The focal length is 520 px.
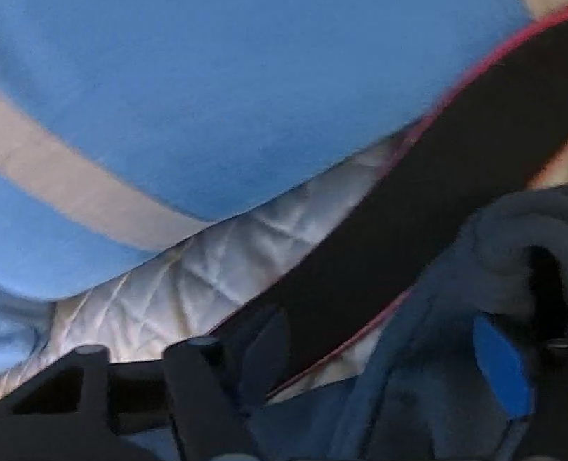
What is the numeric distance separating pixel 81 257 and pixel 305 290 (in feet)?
0.407

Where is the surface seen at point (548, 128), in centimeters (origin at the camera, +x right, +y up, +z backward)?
(9.9, 3.9, -17.7)

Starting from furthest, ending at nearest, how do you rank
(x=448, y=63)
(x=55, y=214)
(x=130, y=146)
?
(x=55, y=214) → (x=130, y=146) → (x=448, y=63)

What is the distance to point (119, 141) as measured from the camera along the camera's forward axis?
195mm

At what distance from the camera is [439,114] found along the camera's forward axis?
0.625 ft

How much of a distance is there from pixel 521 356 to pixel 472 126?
0.398ft

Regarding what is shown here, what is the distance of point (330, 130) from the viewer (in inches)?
7.44

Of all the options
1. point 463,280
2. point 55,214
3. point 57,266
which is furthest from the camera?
point 57,266

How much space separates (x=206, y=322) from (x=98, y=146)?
141 mm

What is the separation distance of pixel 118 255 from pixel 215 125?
0.116 meters

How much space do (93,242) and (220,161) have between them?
0.317 feet

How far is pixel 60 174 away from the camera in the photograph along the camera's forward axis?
0.212 meters

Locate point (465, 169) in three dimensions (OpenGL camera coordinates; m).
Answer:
(0.070, 0.024, -0.194)

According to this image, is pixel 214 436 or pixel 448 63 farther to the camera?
pixel 448 63

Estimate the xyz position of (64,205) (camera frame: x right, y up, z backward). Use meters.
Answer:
(-0.103, 0.010, -0.229)

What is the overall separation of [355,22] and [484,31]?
0.141 ft

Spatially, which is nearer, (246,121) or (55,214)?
(246,121)

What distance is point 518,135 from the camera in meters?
0.181

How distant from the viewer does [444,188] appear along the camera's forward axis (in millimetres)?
200

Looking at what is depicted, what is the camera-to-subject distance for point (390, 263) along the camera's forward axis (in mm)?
217

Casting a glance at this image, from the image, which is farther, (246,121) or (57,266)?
(57,266)

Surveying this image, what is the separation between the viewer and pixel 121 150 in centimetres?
20.0

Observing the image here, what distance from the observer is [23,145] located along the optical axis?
7.84 inches
